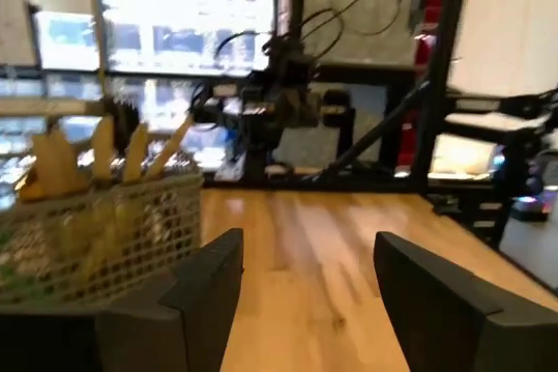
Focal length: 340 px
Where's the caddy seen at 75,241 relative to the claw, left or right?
left
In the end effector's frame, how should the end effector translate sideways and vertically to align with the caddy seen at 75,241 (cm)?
19.2 to the left, 9.0 down
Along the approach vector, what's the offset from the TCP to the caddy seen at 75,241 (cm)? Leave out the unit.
16.4
